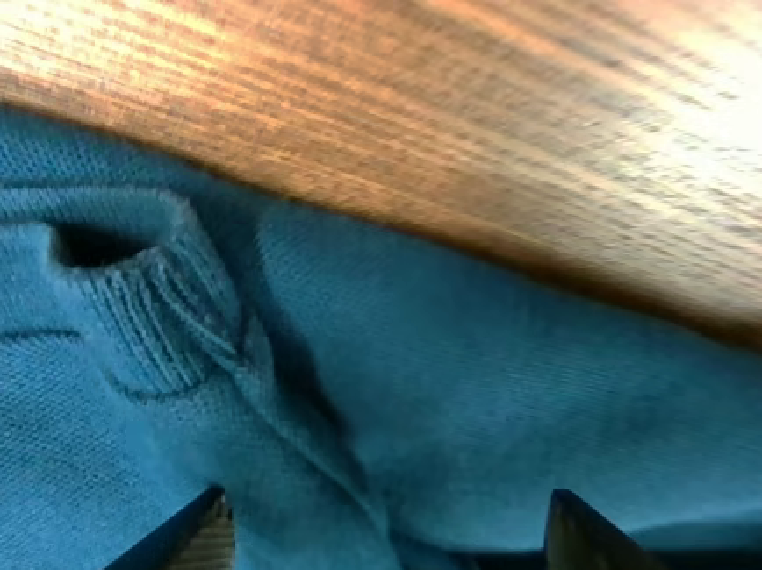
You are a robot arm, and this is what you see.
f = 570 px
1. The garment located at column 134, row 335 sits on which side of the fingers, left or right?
left
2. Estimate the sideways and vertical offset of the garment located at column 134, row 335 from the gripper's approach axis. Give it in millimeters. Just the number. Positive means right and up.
[-43, 27]
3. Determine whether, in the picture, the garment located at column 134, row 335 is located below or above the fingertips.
above
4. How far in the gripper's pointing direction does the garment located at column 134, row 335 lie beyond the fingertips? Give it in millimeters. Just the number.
14
